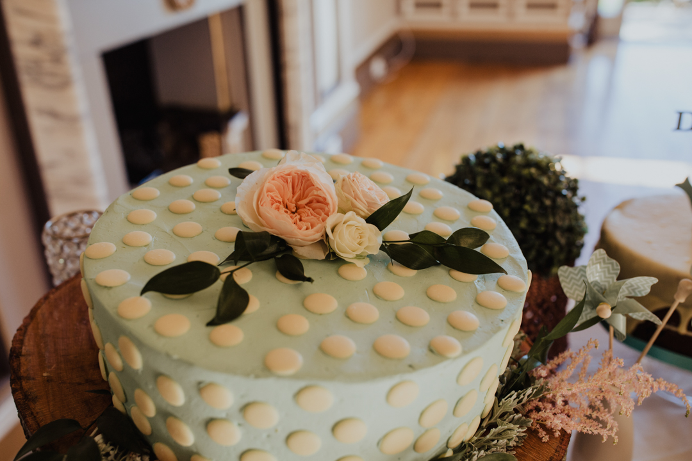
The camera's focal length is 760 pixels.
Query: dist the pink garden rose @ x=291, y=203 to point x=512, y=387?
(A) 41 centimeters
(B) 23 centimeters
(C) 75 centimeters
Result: B
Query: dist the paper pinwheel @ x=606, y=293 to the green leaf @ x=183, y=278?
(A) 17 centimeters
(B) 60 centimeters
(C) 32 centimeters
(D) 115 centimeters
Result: C
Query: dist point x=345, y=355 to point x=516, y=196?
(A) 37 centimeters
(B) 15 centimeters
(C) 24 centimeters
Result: A
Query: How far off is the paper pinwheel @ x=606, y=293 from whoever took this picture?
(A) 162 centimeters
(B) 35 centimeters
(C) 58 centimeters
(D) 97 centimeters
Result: C
